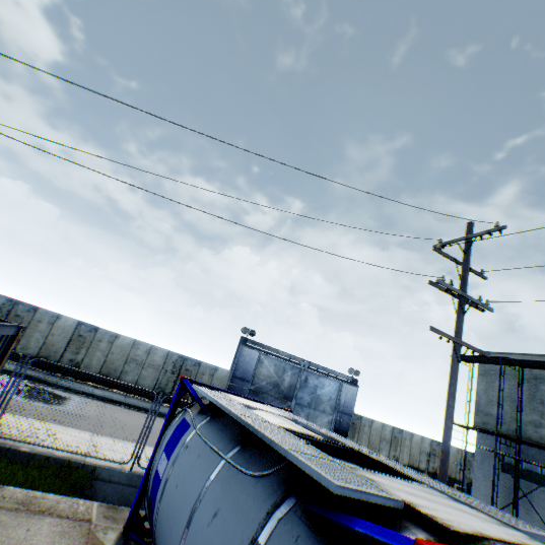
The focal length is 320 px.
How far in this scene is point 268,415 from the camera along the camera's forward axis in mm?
5701

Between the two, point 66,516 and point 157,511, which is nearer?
point 157,511

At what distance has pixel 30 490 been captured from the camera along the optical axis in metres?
6.80

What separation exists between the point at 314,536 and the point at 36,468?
27.9 feet

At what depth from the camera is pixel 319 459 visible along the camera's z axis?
3079 mm

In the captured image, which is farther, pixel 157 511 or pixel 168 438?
pixel 168 438

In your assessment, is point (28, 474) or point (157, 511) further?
point (28, 474)

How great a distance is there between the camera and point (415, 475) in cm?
425

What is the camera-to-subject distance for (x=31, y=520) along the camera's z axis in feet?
19.4

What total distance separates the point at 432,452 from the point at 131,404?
1112 inches

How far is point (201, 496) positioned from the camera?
407 cm

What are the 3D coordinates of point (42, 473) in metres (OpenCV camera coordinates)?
(-5.30, 4.61, 7.54)

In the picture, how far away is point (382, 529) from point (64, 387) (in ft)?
66.9

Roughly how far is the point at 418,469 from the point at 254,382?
1848cm

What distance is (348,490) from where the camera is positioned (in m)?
2.35

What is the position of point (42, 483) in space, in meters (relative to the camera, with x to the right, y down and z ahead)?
(-5.31, 4.85, 7.55)

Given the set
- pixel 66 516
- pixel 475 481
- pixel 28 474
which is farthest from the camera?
pixel 475 481

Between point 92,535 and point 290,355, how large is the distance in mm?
21794

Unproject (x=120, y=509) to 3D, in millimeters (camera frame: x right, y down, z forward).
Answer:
(-3353, 5212, 7259)

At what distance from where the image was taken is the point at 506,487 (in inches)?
765

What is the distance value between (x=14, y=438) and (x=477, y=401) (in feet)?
82.9

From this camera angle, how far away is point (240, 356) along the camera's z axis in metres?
25.0

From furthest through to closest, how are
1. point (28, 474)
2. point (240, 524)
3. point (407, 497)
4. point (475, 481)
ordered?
point (475, 481), point (28, 474), point (240, 524), point (407, 497)
